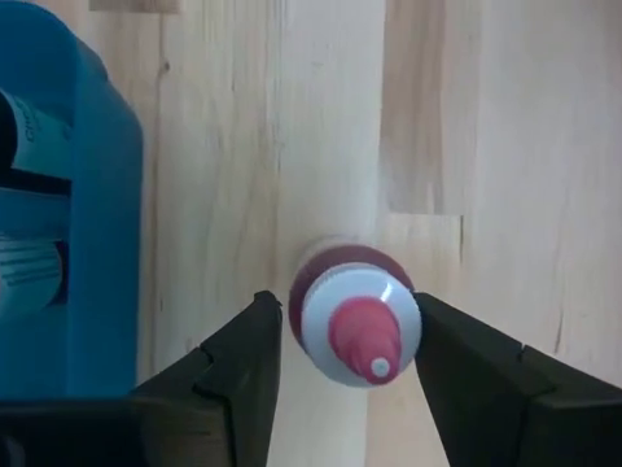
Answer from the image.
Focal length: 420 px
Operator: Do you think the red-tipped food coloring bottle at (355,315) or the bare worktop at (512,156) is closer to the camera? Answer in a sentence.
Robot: Of the red-tipped food coloring bottle at (355,315) and the bare worktop at (512,156), the one in front from the camera's view is the red-tipped food coloring bottle.
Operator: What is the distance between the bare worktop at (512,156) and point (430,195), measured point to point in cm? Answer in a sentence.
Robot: The estimated distance from point (430,195) to the bare worktop at (512,156) is 4.1 cm.
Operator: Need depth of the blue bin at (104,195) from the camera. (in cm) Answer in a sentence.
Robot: Measured from the camera, the blue bin at (104,195) is 13.8 cm away.
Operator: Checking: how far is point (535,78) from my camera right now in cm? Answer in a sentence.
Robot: The distance from the camera to point (535,78) is 18.9 cm.
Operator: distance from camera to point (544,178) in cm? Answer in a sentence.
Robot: The z-distance from the camera to point (544,178) is 19.0 cm.
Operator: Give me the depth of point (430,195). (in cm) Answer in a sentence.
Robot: The distance from the camera to point (430,195) is 18.9 cm.
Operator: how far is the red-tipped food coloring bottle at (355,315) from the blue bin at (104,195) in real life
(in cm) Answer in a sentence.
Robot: The actual distance between the blue bin at (104,195) and the red-tipped food coloring bottle at (355,315) is close to 9.6 cm.
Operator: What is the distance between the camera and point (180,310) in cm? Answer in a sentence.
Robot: The z-distance from the camera to point (180,310) is 18.8 cm.
